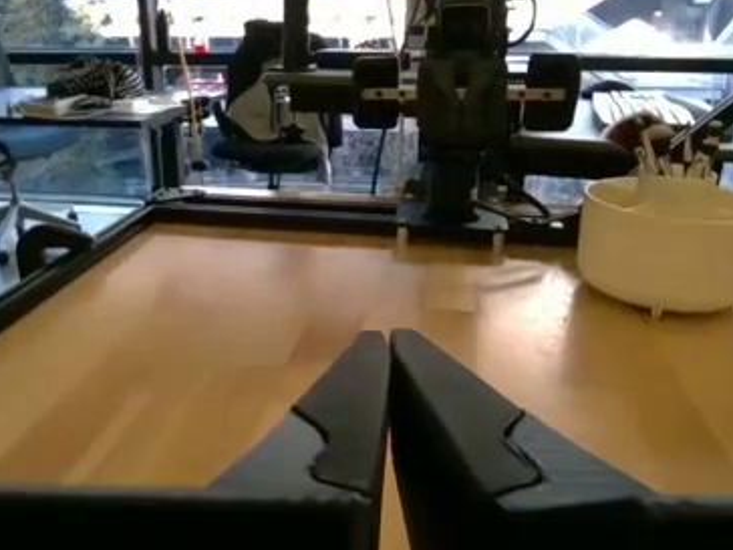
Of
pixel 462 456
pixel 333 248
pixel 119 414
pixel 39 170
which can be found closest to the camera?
pixel 462 456

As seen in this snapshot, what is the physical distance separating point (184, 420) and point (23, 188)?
3437 mm

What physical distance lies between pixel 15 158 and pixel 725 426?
3.389 m

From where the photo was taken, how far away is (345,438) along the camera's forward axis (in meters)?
0.069

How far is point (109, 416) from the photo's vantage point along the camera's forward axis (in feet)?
1.377

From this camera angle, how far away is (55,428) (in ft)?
1.331

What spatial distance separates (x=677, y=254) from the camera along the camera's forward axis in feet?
1.794

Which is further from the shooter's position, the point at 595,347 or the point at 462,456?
the point at 595,347

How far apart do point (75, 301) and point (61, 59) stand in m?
3.121

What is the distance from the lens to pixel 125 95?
7.492 ft

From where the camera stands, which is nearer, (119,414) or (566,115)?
(119,414)

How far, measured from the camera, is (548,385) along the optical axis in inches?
18.70

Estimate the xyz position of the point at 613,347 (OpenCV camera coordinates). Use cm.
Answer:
(19.3, 5.7, 53.1)

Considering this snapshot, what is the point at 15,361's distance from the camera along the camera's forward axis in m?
0.478

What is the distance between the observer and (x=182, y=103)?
2.252 m

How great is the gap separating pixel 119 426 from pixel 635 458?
1.041 feet

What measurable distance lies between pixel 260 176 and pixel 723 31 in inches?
85.48

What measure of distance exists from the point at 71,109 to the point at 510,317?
1.926 m

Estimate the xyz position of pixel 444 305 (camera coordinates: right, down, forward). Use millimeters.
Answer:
(69, 27, 601)

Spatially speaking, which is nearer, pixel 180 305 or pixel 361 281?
pixel 180 305

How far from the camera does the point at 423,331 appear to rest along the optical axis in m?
0.547

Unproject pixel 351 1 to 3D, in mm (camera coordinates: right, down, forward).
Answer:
(-70, -1211, 2837)

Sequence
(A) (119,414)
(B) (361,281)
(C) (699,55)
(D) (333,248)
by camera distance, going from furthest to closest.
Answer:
1. (C) (699,55)
2. (D) (333,248)
3. (B) (361,281)
4. (A) (119,414)
